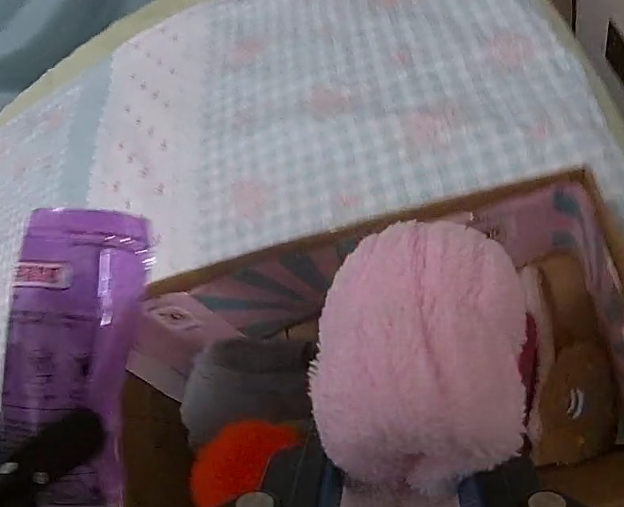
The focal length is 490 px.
Camera distance of the fluffy pink plush at <419, 373>?
about 8.1 centimeters
Camera distance of the orange pom-pom at <243, 461>?
about 24.5 centimeters
Camera distance of the brown plush toy at <578, 397>?
about 22.8 centimeters
Camera distance of point <545, 422>?
about 23.5 centimeters
Camera distance of point <96, 125>?
about 59.7 centimeters
Camera distance of point <179, 124>?
about 51.5 centimeters
Which has the larger depth value, point <511, 177> or point <470, 26>?
point <470, 26>
